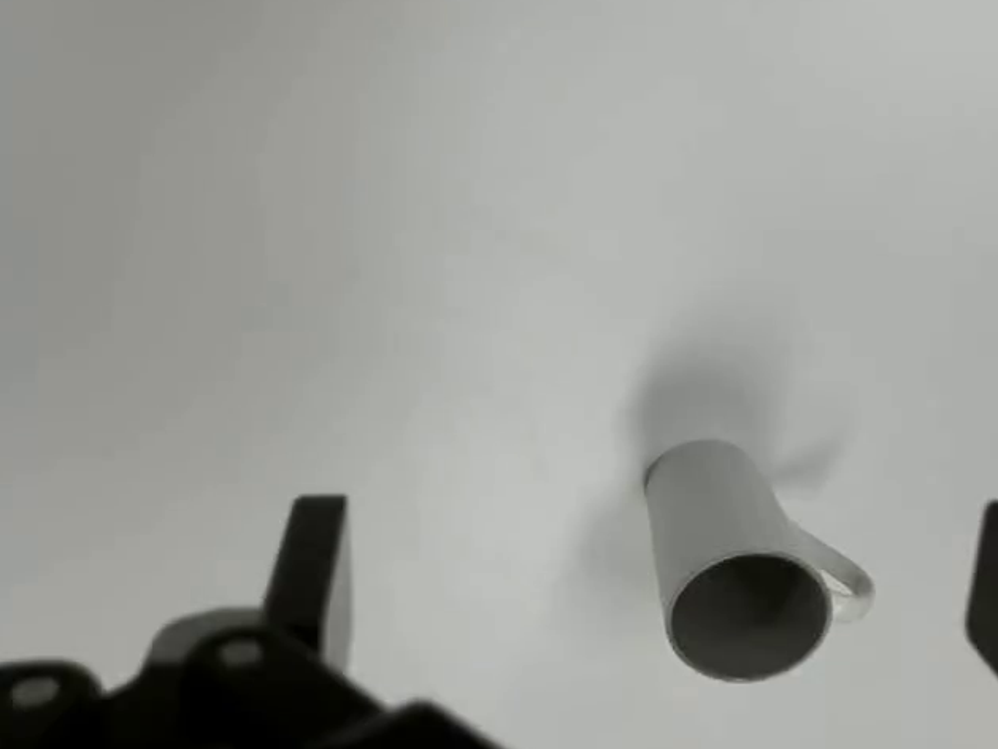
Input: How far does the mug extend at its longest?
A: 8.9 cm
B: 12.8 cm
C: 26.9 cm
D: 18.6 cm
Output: B
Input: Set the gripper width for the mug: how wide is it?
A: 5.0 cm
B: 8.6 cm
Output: B
